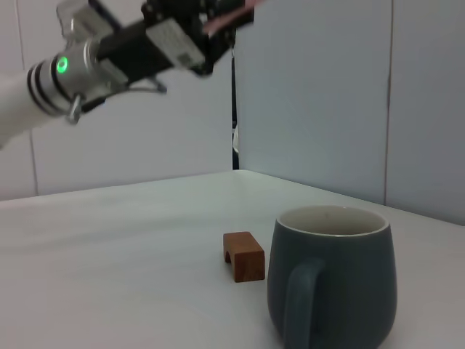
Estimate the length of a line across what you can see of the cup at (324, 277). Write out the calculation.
Physical size ≈ 8.6 cm
Edges: (267, 277), (396, 277)
Size in the image = 396 − 267 = 129 px
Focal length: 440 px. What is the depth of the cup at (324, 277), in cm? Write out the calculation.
Depth = focal length × physical size / size in the image = 440 × 8.6 / 129 = 29.3 cm
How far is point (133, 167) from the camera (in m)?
0.910
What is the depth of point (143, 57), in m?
0.413
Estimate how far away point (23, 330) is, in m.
0.344
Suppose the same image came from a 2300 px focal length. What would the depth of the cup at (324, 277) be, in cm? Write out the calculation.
Depth = focal length × physical size / size in the image = 2300 × 8.6 / 129 = 153.3 cm
